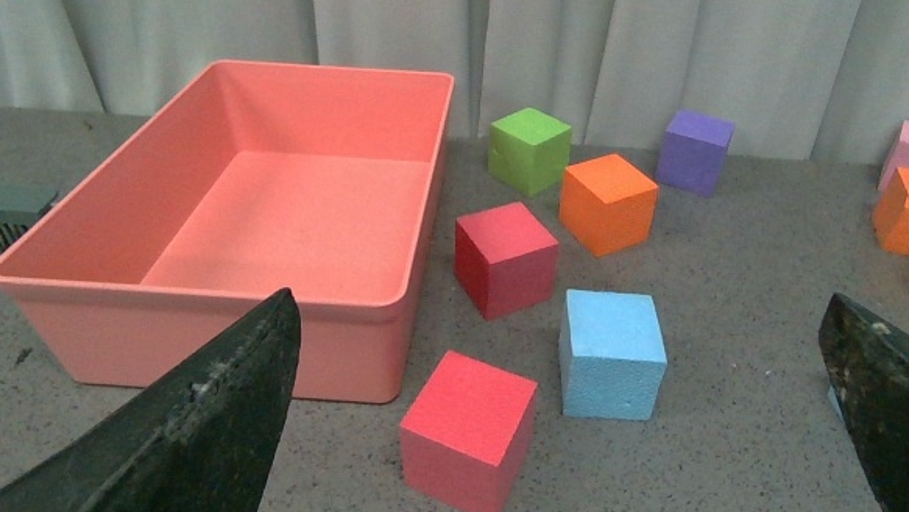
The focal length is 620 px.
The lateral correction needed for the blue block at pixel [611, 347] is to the right.
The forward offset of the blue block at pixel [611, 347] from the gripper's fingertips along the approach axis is 213 mm.
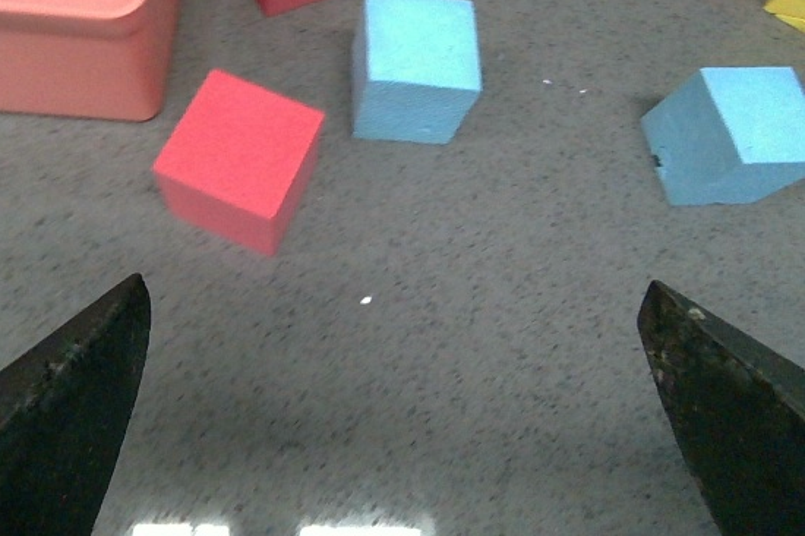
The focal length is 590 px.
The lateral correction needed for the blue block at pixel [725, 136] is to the right.
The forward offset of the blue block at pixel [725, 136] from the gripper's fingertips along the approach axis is 206 mm.
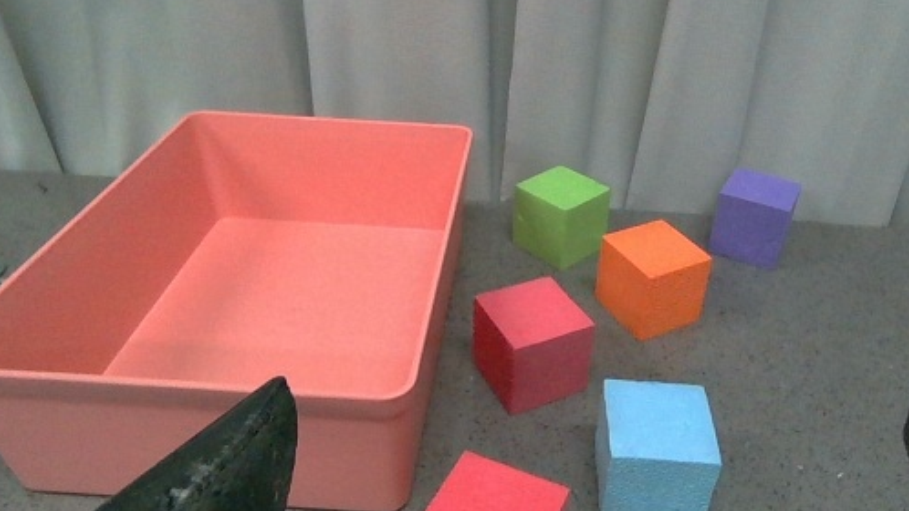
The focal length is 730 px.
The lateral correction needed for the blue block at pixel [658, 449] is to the right.
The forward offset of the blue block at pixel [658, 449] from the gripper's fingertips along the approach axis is 210 mm.
